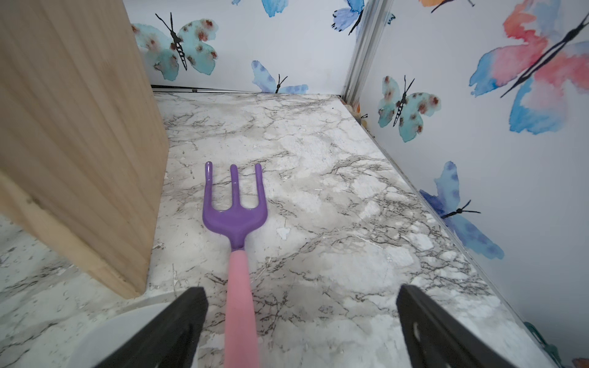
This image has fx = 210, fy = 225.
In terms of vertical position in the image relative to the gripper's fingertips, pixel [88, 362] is further down.
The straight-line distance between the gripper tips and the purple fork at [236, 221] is 14.3 cm.
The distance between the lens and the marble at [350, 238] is 24.5 cm.
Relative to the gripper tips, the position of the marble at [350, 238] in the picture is higher.
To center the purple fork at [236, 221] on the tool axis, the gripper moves 7.0 cm left and 4.5 cm down.
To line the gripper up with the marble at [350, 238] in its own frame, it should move 5.9 cm right and 7.7 cm down.
